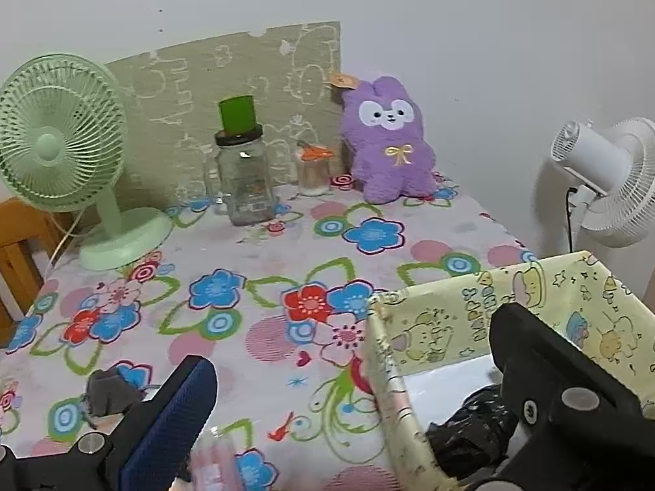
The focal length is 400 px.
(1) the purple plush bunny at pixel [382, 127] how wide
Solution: 11.7 cm
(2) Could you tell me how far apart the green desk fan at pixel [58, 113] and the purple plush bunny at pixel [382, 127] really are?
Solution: 46.6 cm
